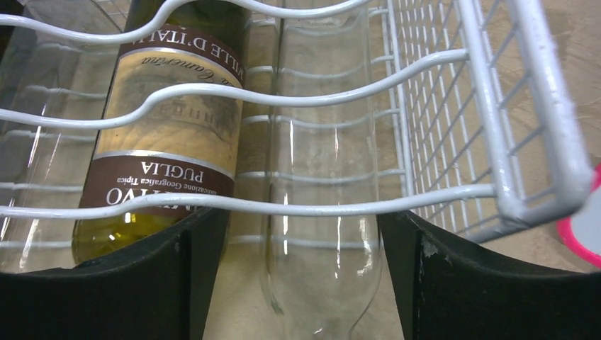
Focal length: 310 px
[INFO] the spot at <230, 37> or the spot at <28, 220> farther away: spot at <28, 220>
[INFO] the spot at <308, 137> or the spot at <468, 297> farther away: spot at <308, 137>
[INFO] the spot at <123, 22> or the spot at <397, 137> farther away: spot at <123, 22>
